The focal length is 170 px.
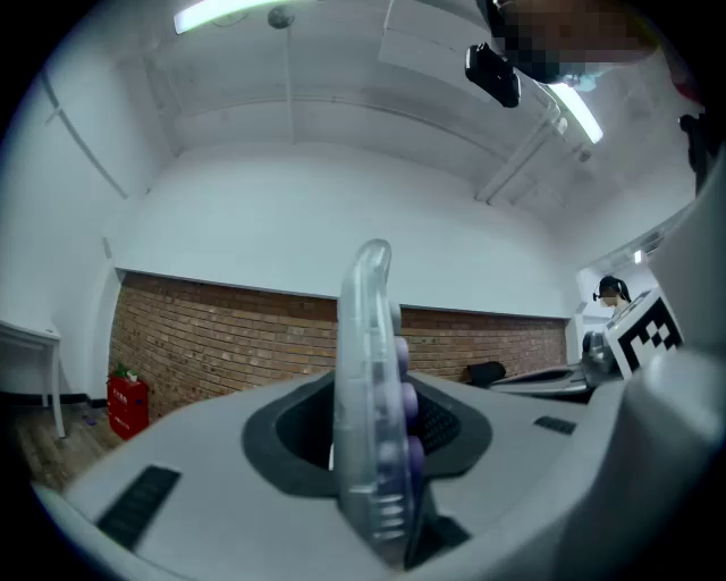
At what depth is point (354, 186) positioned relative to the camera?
1.315 meters

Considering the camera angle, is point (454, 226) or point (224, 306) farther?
point (454, 226)

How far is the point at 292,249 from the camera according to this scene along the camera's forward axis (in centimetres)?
105.1

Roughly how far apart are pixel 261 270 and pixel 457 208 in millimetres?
1814

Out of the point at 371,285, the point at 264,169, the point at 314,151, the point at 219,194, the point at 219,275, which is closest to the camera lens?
the point at 371,285

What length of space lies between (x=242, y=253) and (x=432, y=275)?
1329 mm

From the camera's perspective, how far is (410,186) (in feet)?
4.757

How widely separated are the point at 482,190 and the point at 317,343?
2.299m

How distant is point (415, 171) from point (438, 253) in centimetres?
99.5

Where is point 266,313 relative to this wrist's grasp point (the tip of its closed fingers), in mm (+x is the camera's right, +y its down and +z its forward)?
(-654, 110, 929)

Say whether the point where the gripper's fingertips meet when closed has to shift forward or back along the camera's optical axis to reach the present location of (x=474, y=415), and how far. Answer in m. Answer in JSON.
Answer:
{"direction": "back", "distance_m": 0.058}

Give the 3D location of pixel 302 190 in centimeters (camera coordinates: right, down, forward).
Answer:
(-48.8, -79.2, 121.1)

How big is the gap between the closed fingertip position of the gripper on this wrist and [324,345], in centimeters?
102.3

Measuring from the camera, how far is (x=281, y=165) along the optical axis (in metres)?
1.265

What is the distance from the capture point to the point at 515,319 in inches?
56.14

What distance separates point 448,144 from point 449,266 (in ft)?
4.434

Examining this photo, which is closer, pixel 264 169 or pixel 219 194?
pixel 219 194

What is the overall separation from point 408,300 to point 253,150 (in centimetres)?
207.2

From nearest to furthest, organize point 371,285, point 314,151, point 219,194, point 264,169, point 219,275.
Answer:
point 371,285
point 219,275
point 219,194
point 264,169
point 314,151

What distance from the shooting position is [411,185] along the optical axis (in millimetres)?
1458

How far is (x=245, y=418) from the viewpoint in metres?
0.049

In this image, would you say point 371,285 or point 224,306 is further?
point 224,306

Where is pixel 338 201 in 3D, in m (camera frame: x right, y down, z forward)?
(-0.194, -0.683, 1.235)

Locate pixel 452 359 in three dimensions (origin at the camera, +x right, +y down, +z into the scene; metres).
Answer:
(0.678, 0.538, 1.174)

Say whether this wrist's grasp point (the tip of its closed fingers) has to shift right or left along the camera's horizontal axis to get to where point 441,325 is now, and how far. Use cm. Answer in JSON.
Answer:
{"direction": "right", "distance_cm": 59.8}

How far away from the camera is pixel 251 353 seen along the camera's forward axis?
94.4 centimetres

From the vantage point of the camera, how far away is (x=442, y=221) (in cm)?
138.9
